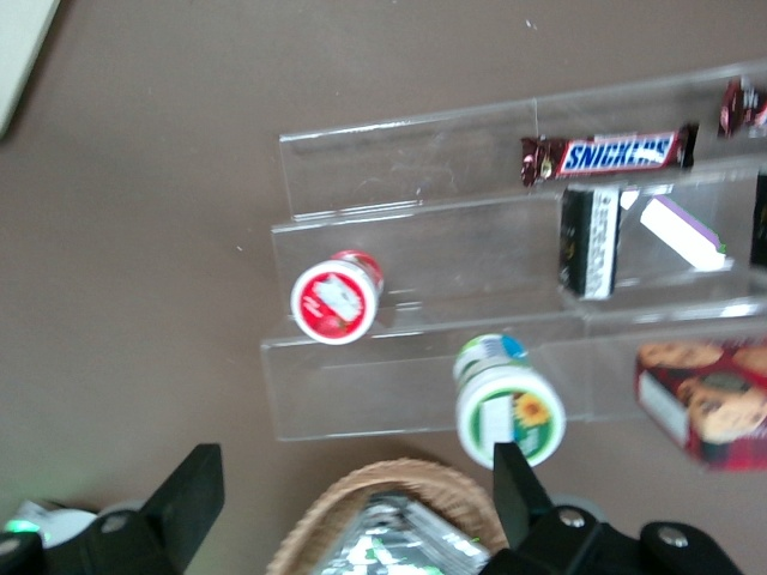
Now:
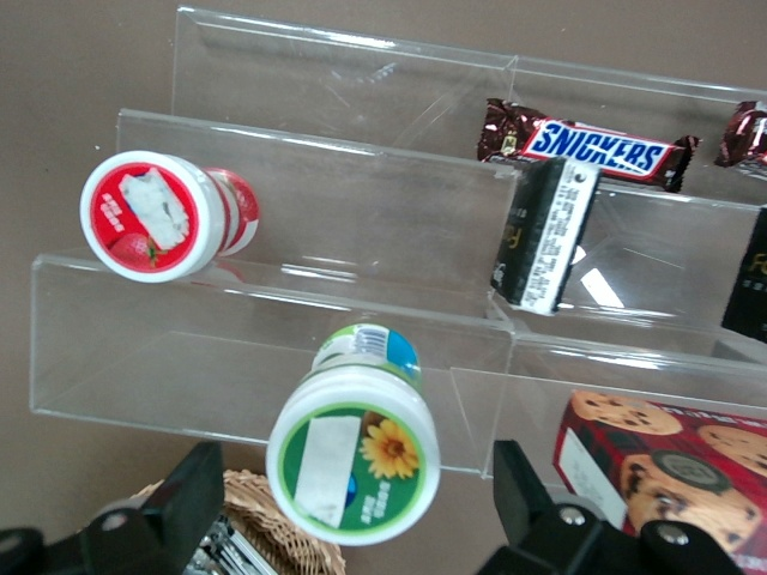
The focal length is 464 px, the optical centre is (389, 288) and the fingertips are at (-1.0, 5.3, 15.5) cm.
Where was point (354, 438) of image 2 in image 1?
[507, 409]
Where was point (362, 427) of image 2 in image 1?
[510, 401]
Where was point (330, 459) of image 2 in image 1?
[496, 423]
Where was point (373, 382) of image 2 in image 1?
[508, 374]
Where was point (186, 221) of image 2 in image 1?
[358, 300]
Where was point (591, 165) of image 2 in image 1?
[613, 185]
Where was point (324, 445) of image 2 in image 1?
[491, 416]
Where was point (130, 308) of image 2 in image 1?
[327, 361]
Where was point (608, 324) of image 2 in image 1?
[656, 288]
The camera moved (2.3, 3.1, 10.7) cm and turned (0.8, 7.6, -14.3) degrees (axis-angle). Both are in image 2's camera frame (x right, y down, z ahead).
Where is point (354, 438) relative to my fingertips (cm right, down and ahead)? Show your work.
In image 1: (507, 409)
Lens distortion: small
Corrected for the turn = (507, 409) rotated by (-0.8, -7.6, 14.3) degrees = (411, 431)
Disparity in x = 411 - 354 = 57 px
Pixels from centre = 411 - 389 = 22 px
Depth = (focal length * move right - pixels from centre * move ahead) / disparity = (464 * 2.3 - 22 * 10.7) / 57 = (1067.2 - 235.4) / 57 = 831.8 / 57 = 14.6 cm
Right of the camera = (x - centre x) * depth / focal length = (354 - 389) * 14.6 / 464 = -1.1 cm
Down from the camera = (y - centre y) * depth / focal length = (438 - 288) * 14.6 / 464 = 4.7 cm
Offset = (right, down, depth) - fingertips = (-1.1, 4.7, 14.6) - (-1.0, 5.3, 15.5) = (-0.1, -0.6, -0.9) cm
Between the fingers? yes
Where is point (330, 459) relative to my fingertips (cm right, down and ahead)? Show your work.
In image 1: (496, 423)
Lens distortion: small
Corrected for the turn = (496, 423) rotated by (-0.8, -7.6, 14.3) degrees = (397, 442)
Disparity in x = 397 - 330 = 67 px
Pixels from centre = 397 - 389 = 8 px
Depth = (focal length * move right - pixels from centre * move ahead) / disparity = (464 * 2.3 - 8 * 10.7) / 67 = (1067.2 - 85.6) / 67 = 981.6 / 67 = 14.7 cm
Right of the camera = (x - centre x) * depth / focal length = (330 - 389) * 14.7 / 464 = -1.9 cm
Down from the camera = (y - centre y) * depth / focal length = (459 - 288) * 14.7 / 464 = 5.4 cm
Offset = (right, down, depth) - fingertips = (-1.9, 5.4, 14.7) - (-1.0, 5.3, 15.5) = (-0.9, 0.1, -0.8) cm
Between the fingers? yes
